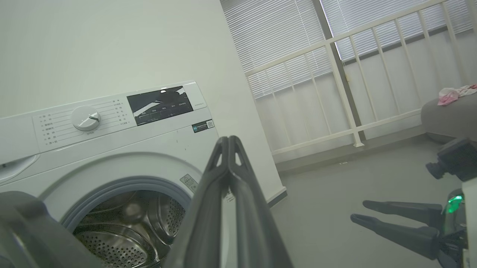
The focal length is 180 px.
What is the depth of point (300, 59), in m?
1.69
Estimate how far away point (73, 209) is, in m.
0.38
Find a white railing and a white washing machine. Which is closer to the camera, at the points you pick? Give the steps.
White railing: pixel (416, 9), depth ≈ 136.0 cm
White washing machine: pixel (91, 150), depth ≈ 40.2 cm
Comparison: 40.2 < 136.0
Closer: white washing machine
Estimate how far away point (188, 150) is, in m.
0.50
